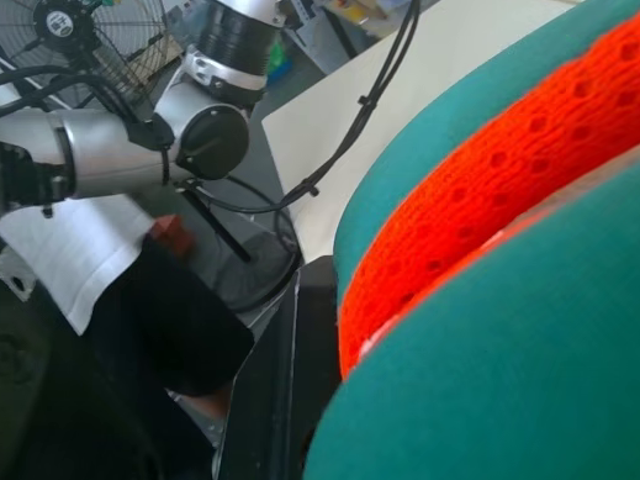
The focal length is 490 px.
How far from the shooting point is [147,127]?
0.356 meters

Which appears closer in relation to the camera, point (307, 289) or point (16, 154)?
point (307, 289)

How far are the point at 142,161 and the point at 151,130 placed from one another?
24 millimetres

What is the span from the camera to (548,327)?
0.053m

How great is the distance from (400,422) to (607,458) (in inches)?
0.85

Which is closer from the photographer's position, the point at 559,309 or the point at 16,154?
the point at 559,309

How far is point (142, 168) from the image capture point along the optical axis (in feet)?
1.165

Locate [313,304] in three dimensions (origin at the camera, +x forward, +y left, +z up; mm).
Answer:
(74, 1, -10)

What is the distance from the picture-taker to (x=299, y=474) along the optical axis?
2.38 inches

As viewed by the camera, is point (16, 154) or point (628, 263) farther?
point (16, 154)

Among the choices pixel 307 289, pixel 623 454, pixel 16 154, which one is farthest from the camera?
pixel 16 154

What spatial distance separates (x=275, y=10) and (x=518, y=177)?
34.5cm

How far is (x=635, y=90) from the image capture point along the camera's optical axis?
6.3 centimetres

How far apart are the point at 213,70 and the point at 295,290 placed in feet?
1.067

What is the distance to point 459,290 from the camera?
0.197 ft

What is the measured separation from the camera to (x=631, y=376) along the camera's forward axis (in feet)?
0.164

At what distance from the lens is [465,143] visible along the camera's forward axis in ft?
0.223

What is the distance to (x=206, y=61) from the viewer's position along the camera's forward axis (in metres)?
0.363

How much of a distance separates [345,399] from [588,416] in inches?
1.06

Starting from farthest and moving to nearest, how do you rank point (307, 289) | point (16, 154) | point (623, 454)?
point (16, 154) → point (307, 289) → point (623, 454)

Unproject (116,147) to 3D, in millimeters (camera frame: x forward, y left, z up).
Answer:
(343, 143, 65)

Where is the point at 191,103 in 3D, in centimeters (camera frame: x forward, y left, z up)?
(36.4, 9.5, 10.2)
